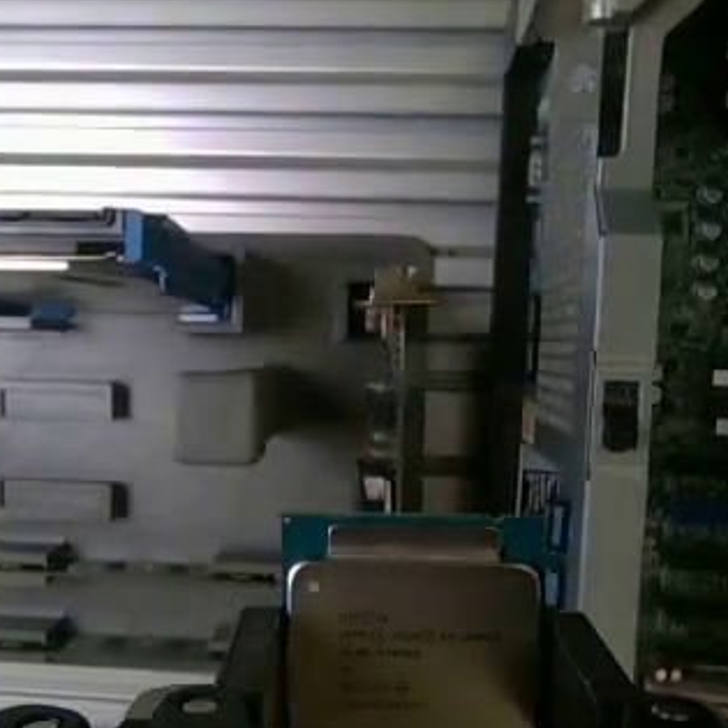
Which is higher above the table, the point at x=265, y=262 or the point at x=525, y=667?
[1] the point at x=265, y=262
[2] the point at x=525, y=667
[2] the point at x=525, y=667
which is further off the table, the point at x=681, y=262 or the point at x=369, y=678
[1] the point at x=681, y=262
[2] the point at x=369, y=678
[2] the point at x=369, y=678
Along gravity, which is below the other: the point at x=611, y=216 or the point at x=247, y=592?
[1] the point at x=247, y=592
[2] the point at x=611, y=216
[1] the point at x=247, y=592
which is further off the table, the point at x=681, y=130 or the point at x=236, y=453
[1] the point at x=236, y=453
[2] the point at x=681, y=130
[1] the point at x=236, y=453
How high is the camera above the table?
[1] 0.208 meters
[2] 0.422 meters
[2] 0.422 meters
